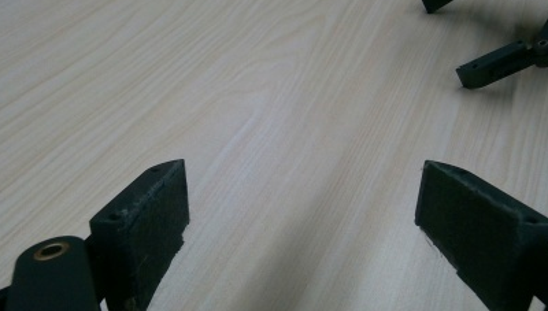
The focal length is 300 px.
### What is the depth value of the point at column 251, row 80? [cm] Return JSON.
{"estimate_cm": 22.3}

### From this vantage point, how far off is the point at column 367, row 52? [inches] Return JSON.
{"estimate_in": 9.7}

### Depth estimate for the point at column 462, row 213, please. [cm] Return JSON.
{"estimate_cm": 7.7}

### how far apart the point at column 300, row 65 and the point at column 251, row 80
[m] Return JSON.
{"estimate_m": 0.042}

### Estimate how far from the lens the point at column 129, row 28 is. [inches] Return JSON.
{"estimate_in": 9.7}

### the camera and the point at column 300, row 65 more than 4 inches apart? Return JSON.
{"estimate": true}

